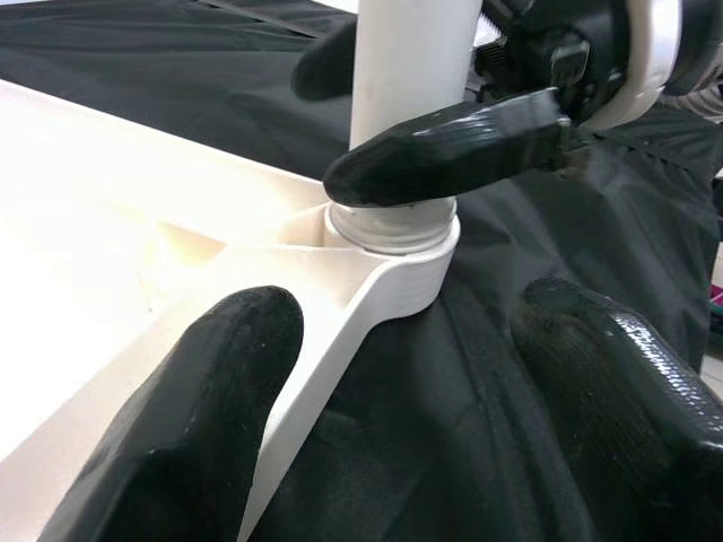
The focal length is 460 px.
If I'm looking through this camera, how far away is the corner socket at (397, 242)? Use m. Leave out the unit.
0.170

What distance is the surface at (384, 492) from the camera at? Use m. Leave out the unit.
0.141

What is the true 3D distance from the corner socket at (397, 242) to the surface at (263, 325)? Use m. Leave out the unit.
0.095

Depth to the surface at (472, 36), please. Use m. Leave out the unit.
0.136

